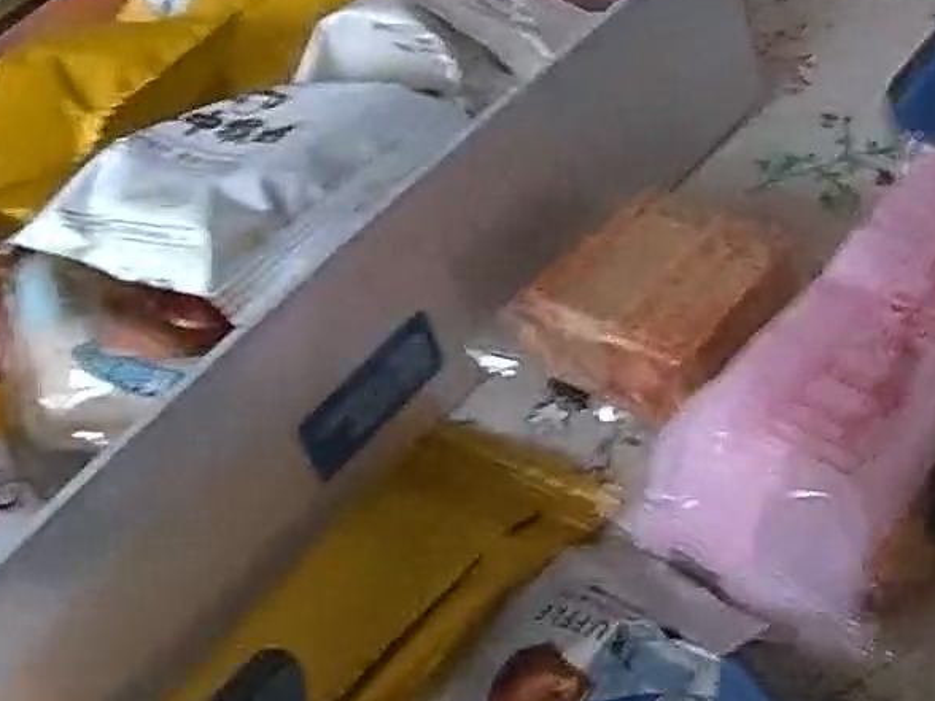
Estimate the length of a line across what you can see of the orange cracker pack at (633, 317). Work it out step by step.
True size: about 4.3 cm
Edge pixels: (569, 382), (741, 210)
Size in the image = sqrt((741 - 569)^2 + (382 - 210)^2) = 243 px
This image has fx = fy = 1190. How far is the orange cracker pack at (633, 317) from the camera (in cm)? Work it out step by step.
Distance = focal length * true size / size in the image = 1190 * 4.3 / 243 = 21.1 cm
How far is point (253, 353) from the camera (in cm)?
17.7
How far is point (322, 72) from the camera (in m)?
0.239
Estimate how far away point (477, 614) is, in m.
0.177
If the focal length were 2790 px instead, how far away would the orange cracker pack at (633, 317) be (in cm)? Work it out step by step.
Distance = focal length * true size / size in the image = 2790 * 4.3 / 243 = 49.4 cm
